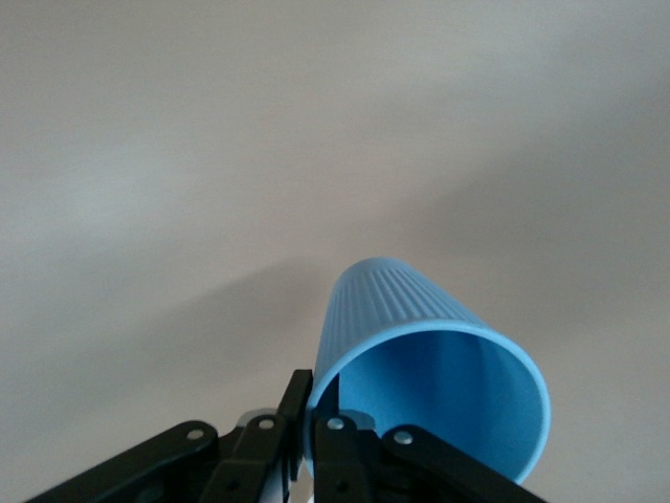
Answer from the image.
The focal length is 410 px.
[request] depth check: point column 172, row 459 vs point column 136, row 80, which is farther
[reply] point column 136, row 80
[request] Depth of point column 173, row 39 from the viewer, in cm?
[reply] 30.3
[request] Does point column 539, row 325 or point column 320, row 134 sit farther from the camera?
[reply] point column 539, row 325
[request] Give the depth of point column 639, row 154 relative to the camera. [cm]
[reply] 35.6
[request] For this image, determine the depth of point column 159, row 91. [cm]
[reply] 31.1
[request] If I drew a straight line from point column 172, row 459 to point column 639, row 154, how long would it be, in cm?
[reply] 42.5
